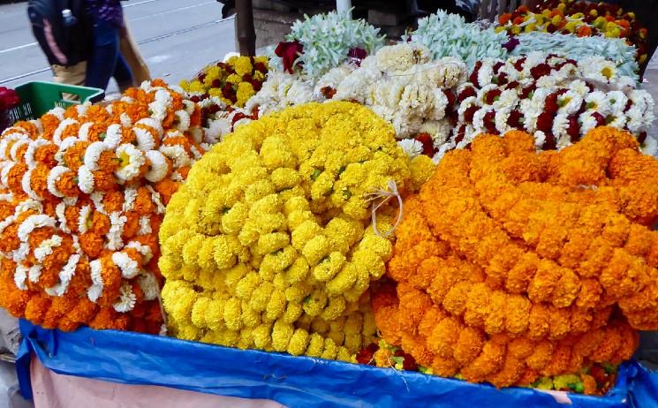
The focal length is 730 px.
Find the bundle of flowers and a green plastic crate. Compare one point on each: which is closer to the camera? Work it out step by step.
Bundle of flowers: at (286, 231), depth ~ 170.7 cm
Green plastic crate: at (49, 98), depth ~ 264.0 cm
Comparison: 170.7 < 264.0
Closer: bundle of flowers
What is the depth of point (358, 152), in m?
1.77
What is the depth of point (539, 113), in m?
1.94
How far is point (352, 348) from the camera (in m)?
1.82
